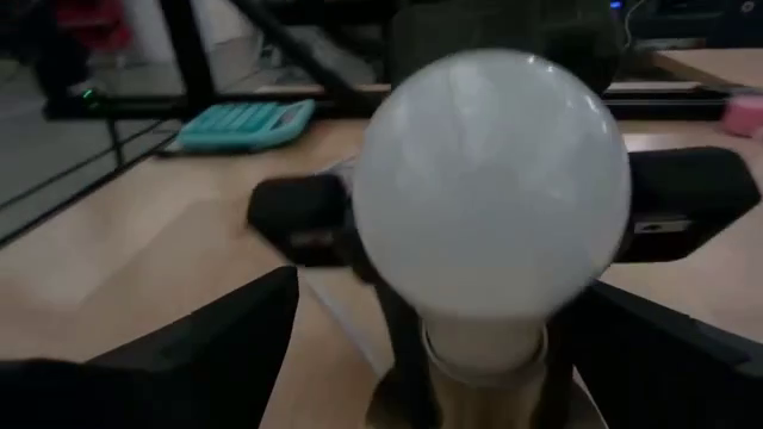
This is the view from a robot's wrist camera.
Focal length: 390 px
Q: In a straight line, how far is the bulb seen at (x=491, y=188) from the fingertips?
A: 4.7 centimeters
